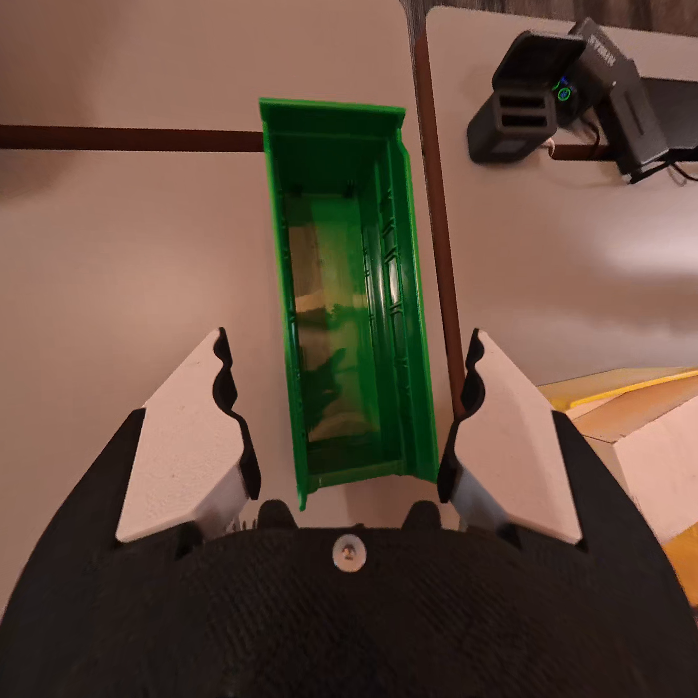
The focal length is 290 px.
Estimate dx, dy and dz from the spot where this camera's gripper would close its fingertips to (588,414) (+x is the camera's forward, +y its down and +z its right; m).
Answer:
(0.126, 0.076, 0.228)

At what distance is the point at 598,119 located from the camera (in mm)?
383

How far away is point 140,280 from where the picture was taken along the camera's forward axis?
27.2 centimetres

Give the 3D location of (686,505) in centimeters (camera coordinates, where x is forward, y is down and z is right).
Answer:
(25.2, 13.5, 29.1)

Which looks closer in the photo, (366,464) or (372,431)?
(366,464)

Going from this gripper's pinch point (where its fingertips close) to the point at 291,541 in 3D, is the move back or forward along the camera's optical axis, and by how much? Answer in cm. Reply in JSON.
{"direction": "back", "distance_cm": 10.2}

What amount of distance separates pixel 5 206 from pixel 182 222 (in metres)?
0.139

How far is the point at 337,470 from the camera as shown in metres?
0.249

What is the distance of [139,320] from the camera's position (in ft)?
0.890

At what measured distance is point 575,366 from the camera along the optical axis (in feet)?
1.220

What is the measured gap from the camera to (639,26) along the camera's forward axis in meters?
1.302

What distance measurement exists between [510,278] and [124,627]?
0.405 metres

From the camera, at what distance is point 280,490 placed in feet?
0.967

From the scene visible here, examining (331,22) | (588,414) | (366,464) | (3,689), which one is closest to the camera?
(3,689)

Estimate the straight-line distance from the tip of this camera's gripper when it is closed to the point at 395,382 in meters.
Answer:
0.127

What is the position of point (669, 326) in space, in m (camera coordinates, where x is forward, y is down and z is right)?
(0.405, -0.031, 0.443)

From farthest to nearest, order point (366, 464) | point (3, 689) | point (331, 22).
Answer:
point (331, 22) → point (366, 464) → point (3, 689)

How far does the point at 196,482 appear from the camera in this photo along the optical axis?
6.4 cm

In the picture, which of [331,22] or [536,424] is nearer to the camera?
[536,424]

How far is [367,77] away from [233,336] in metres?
0.314

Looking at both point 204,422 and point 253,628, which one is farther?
point 204,422

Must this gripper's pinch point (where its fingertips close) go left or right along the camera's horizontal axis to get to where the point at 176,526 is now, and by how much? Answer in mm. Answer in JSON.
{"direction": "left", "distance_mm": 34}

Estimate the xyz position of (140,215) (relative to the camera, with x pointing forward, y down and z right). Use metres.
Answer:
(0.273, -0.125, -0.195)

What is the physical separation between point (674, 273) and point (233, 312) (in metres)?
0.580

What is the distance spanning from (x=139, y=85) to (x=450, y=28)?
34.6 centimetres

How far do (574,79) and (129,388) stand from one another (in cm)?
56.9

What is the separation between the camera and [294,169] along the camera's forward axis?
0.855 ft
